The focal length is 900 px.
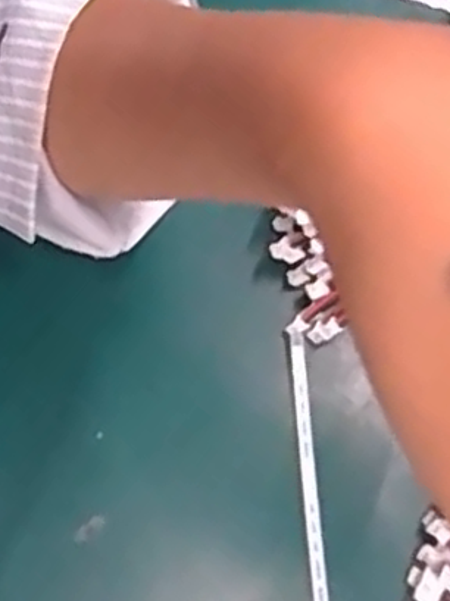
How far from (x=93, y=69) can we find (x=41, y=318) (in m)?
0.13

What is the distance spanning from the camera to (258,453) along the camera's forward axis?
12.95 inches

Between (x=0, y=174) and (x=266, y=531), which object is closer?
(x=0, y=174)

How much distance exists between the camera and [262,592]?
1.040ft

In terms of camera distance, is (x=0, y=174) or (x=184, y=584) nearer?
(x=0, y=174)

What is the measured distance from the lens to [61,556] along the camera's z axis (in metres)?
0.31

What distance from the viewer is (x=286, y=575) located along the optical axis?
319 mm

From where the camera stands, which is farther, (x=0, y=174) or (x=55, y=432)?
(x=55, y=432)

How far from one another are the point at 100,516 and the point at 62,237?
0.10m

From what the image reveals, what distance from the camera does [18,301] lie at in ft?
1.07

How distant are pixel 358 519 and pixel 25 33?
196mm

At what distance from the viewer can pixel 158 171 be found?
225 millimetres

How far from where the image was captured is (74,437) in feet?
1.06

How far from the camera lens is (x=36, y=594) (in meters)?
0.31

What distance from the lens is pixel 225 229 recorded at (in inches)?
13.67

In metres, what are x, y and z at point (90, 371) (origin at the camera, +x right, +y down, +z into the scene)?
(-0.049, 0.025, 0.329)

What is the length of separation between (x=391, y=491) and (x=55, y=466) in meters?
0.12

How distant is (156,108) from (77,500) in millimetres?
170

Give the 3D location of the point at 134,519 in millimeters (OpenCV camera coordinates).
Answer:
(-31, 74, 320)

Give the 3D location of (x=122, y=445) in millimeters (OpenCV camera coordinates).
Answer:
(-36, 50, 326)
